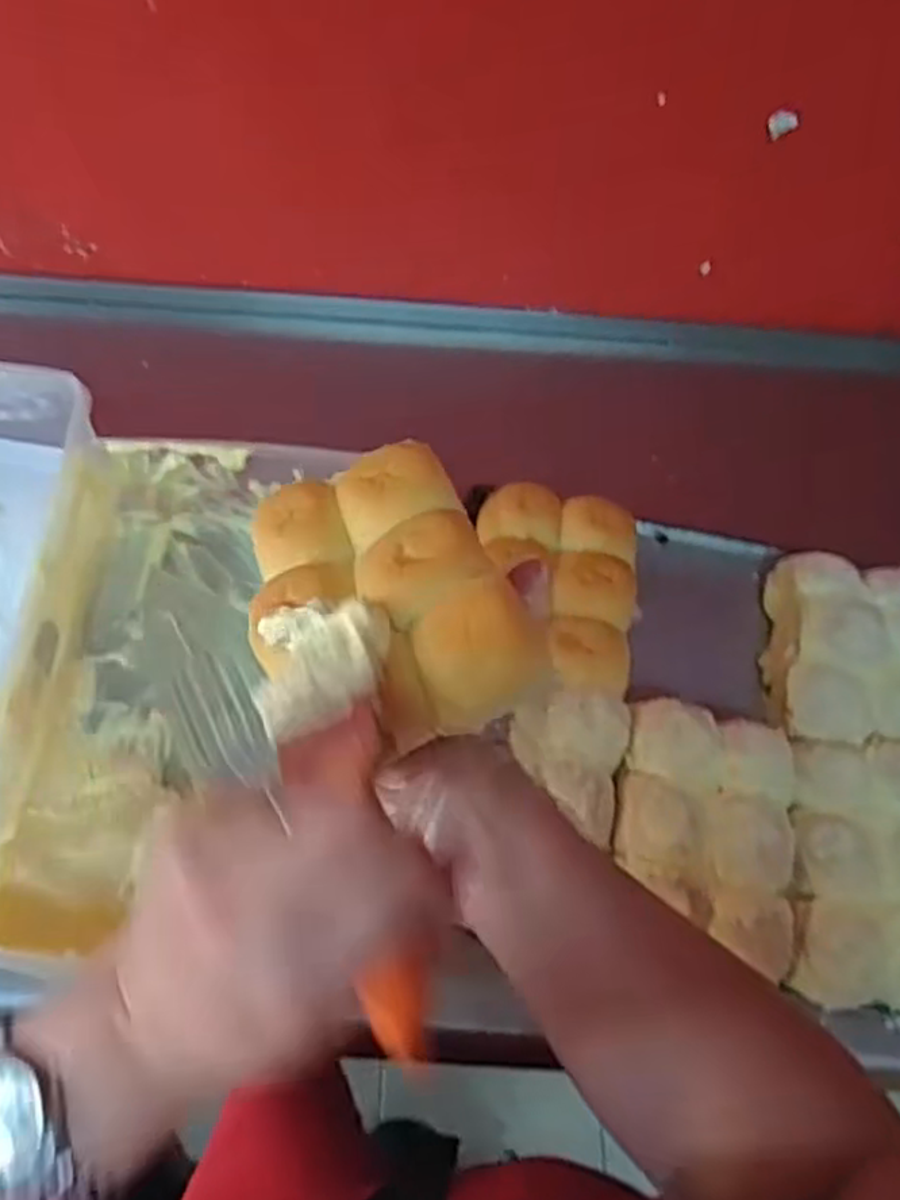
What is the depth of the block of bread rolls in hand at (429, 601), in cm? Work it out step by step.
Edges: (295, 481), (462, 733)
Actual size ≈ 13.5 cm
Size in pixels = √((462 − 295)² + (733 − 481)²) = 302 px
Focal length ≈ 910 px
Distance = focal length × actual size ÷ size in pixels = 910 × 13.5 ÷ 302 = 40.7 cm
